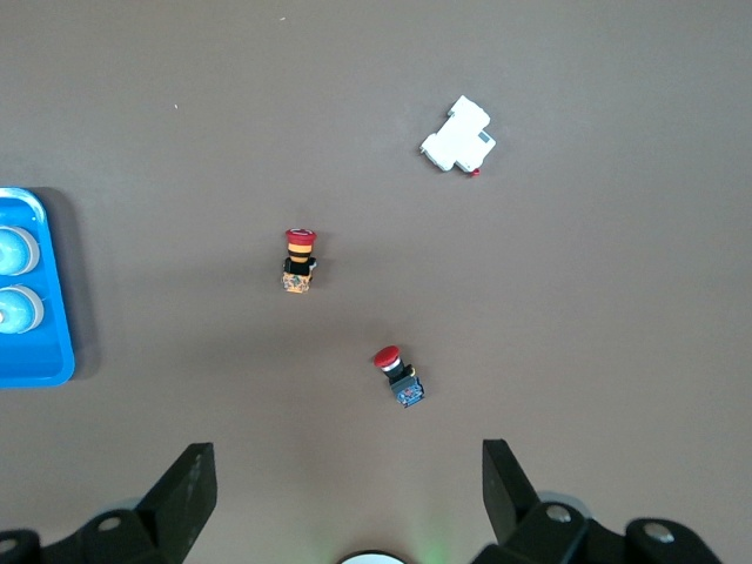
(1) how far forward along the tool axis is the white block relative to the finger tips
Roughly is fine.
Solution: To be level with the white block, the gripper must still advance 0.39 m.
(2) What horizontal-and-vertical displacement aligns the gripper with the white block? Roughly is fine.
Solution: In the wrist camera view, aligning the jaws with the white block takes a move of 0.11 m right and 0.19 m up.
